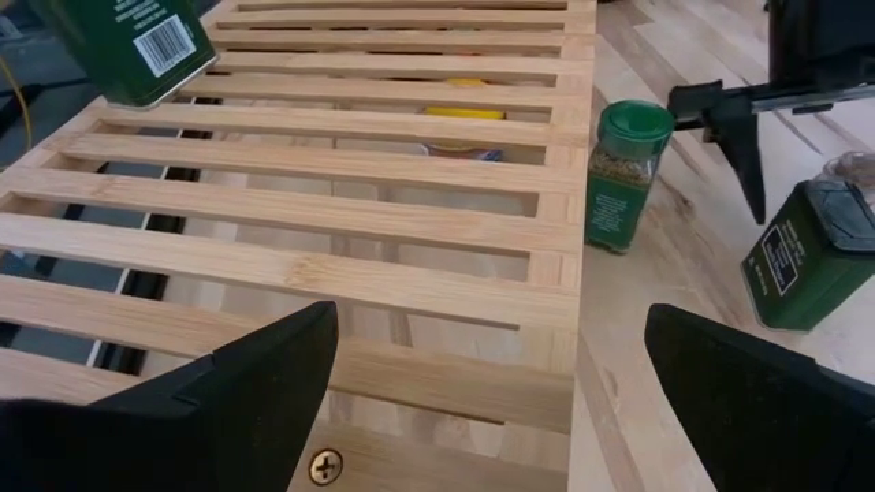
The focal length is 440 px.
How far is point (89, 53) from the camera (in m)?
0.21
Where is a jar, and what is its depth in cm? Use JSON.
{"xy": [636, 123], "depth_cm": 27.6}
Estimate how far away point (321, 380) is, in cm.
9.8
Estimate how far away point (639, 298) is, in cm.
31.4
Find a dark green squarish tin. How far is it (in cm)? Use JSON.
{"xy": [138, 45], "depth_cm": 21.2}
